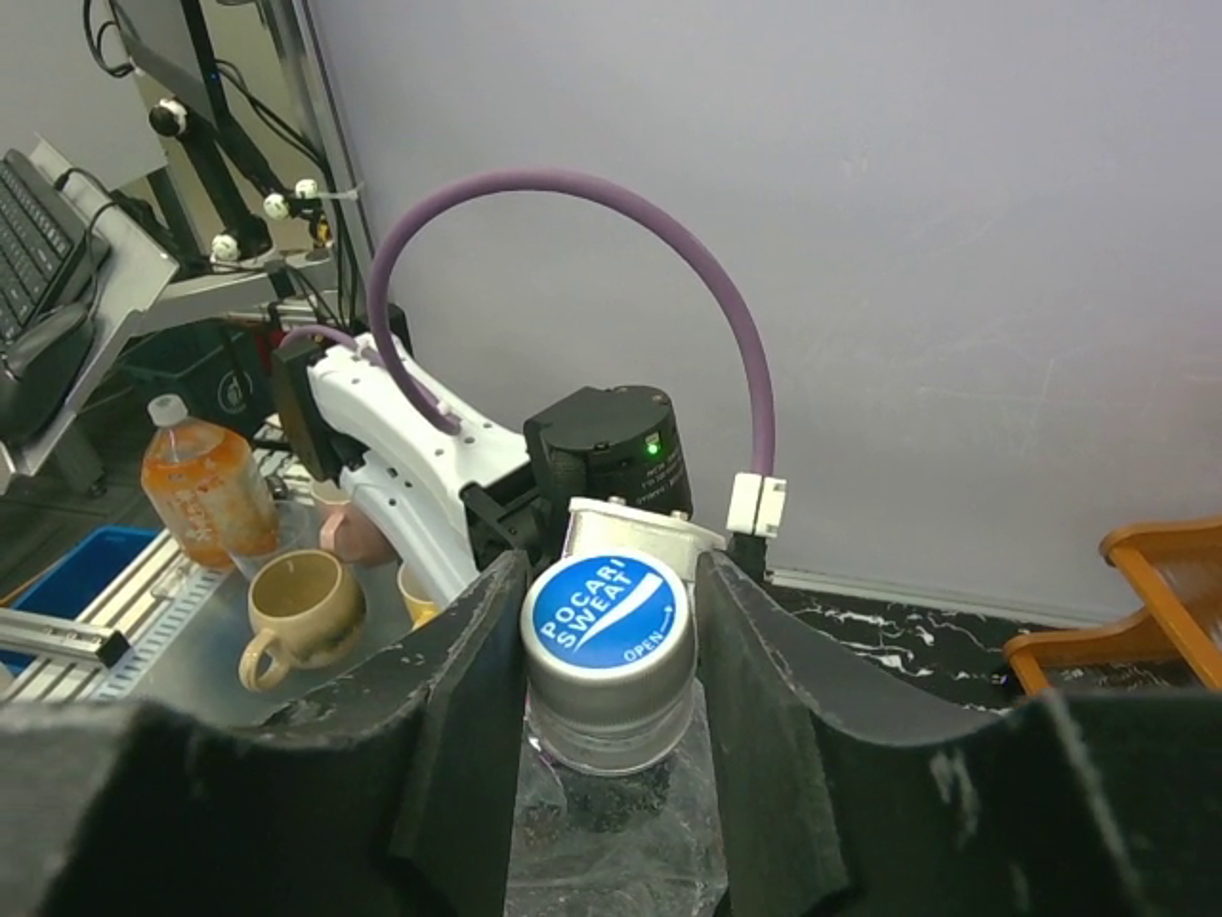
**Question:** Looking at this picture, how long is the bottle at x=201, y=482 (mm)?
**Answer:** 167

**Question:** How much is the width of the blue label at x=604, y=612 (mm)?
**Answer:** 24

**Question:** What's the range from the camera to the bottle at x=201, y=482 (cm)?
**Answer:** 74.9

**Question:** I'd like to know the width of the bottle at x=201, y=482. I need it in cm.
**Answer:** 10.7

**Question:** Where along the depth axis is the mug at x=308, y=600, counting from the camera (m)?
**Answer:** 0.718

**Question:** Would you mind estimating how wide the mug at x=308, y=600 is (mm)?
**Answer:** 96

